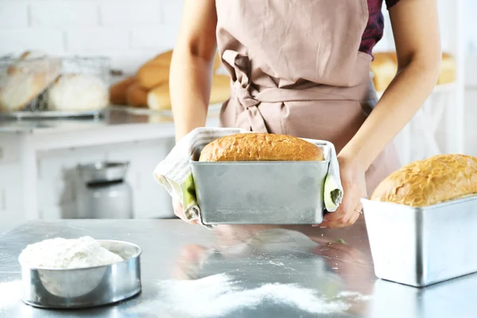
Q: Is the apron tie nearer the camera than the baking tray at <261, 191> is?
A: no
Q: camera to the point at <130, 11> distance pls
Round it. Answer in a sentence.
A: It's roughly 4.2 m from the lens.
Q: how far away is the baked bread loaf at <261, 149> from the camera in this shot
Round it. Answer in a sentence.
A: It's roughly 1.7 m from the lens.
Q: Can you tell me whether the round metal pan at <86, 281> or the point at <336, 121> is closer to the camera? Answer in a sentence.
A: The round metal pan at <86, 281> is closest.
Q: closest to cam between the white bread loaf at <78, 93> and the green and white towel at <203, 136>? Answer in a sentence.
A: I'd say the green and white towel.
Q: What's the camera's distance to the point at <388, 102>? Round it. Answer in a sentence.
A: The depth is 2.1 m.
